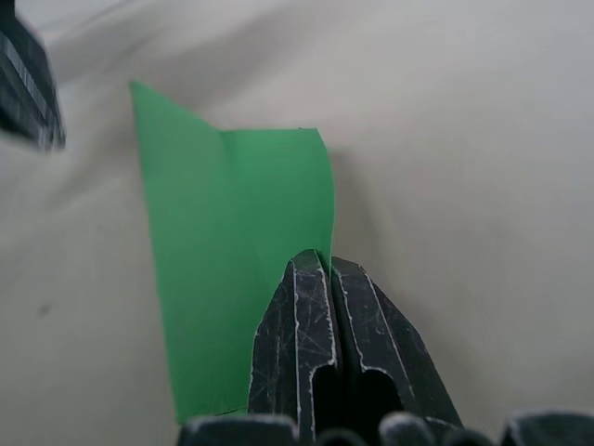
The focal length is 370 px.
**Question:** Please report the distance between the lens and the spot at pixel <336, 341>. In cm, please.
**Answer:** I'd say 6.2 cm.

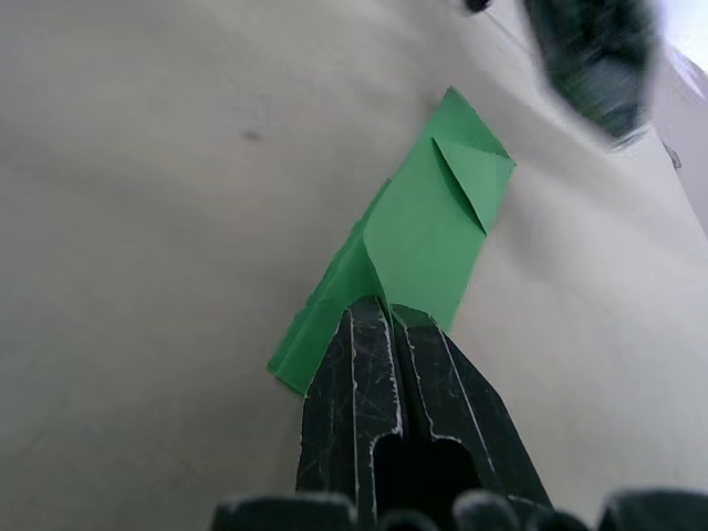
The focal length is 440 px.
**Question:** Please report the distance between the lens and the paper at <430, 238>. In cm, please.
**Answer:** I'd say 12.6 cm.

